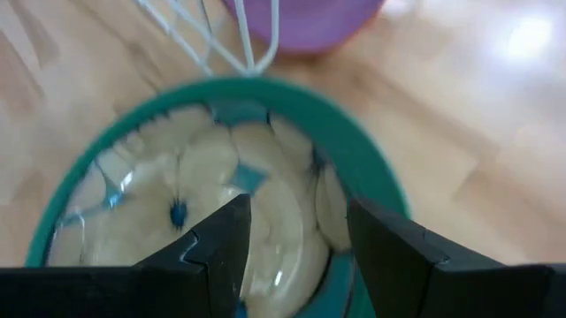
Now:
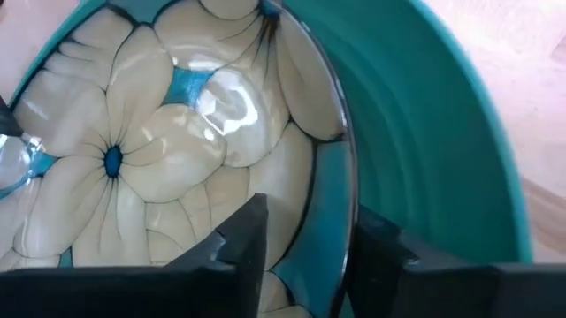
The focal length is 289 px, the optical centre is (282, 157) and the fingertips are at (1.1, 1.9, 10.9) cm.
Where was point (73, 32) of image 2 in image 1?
[168, 109]
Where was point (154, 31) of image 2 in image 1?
[230, 132]
